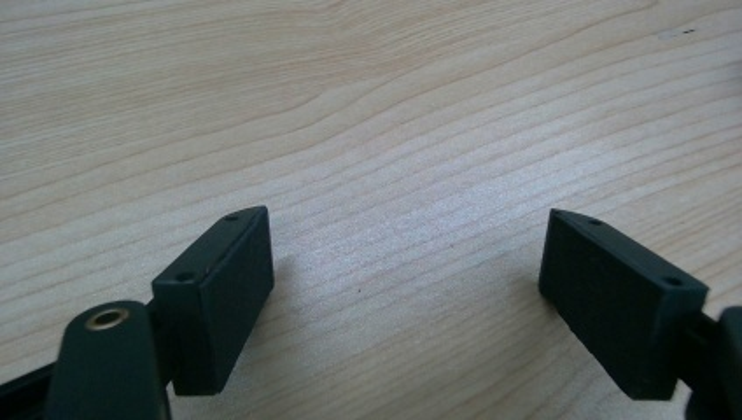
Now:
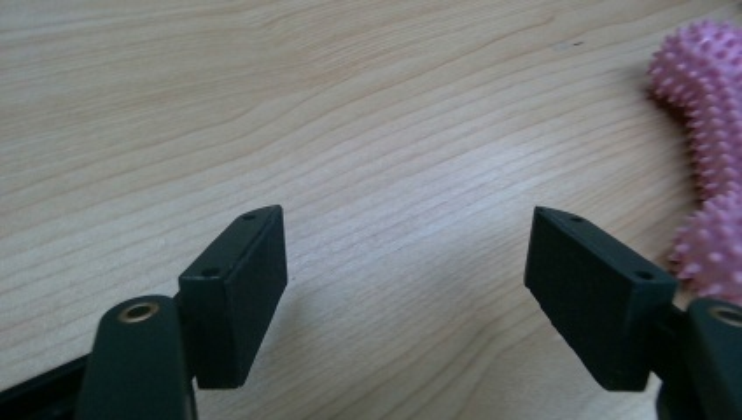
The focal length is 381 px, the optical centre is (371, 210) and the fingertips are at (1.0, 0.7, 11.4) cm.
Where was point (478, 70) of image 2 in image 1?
[569, 60]
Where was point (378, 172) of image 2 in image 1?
[457, 173]
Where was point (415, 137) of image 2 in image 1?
[497, 135]
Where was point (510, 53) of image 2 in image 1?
[606, 41]
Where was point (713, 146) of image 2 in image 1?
out of view
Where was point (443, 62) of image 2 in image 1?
[528, 50]
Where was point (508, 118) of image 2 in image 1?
[605, 116]
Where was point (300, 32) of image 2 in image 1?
[368, 15]
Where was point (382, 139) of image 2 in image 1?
[459, 135]
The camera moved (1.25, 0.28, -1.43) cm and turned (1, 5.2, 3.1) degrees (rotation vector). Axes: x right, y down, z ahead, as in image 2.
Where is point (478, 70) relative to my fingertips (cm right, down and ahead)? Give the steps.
In image 1: (569, 60)
Lens distortion: small
With the camera's turn undone = (569, 60) rotated by (-1, -5.2, -3.1) degrees = (518, 64)
Disparity in x = 518 - 478 = 40 px
Pixels from centre = 518 - 371 = 147 px
Depth = (focal length * move right - pixels from centre * move ahead) / disparity = (381 * 1.25 - 147 * (-1.43)) / 40 = (476.25 - (-210.21)) / 40 = 686.46 / 40 = 17.2 cm
Right of the camera = (x - centre x) * depth / focal length = (478 - 371) * 17.2 / 381 = 4.8 cm
Down from the camera = (y - centre y) * depth / focal length = (70 - 210) * 17.2 / 381 = -6.3 cm
Offset = (right, down, depth) - fingertips = (4.8, -6.3, 17.2) - (1.0, 0.7, 11.4) = (3.8, -7.0, 5.8) cm
Between the fingers? no
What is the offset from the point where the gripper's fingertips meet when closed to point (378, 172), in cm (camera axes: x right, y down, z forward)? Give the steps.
In image 1: (457, 173)
Lens distortion: small
With the camera's turn undone = (457, 173) rotated by (-1, -5.2, -3.1) degrees = (419, 177)
Disparity in x = 419 - 378 = 41 px
Pixels from centre = 419 - 371 = 48 px
Depth = (focal length * move right - pixels from centre * move ahead) / disparity = (381 * 1.25 - 48 * (-1.43)) / 41 = (476.25 - (-68.64)) / 41 = 544.89 / 41 = 13.3 cm
Right of the camera = (x - centre x) * depth / focal length = (378 - 371) * 13.3 / 381 = 0.2 cm
Down from the camera = (y - centre y) * depth / focal length = (172 - 210) * 13.3 / 381 = -1.3 cm
Offset = (right, down, depth) - fingertips = (0.2, -1.3, 13.3) - (1.0, 0.7, 11.4) = (-0.8, -2.0, 1.9) cm
Between the fingers? no
